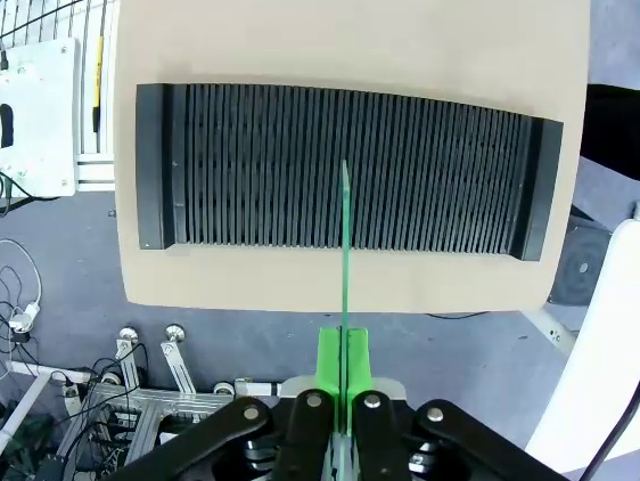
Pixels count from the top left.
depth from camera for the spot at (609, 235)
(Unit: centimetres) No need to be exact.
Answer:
About 107 centimetres.
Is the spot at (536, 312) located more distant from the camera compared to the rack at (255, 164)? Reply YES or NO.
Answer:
YES
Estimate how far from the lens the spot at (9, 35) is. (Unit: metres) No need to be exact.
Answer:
Estimated at 0.47 metres.
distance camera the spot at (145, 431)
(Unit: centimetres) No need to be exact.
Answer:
I'd estimate 128 centimetres.
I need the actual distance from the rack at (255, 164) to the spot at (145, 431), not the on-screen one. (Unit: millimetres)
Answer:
My estimate is 1284 millimetres.
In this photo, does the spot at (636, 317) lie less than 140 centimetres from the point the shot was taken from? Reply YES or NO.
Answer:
YES
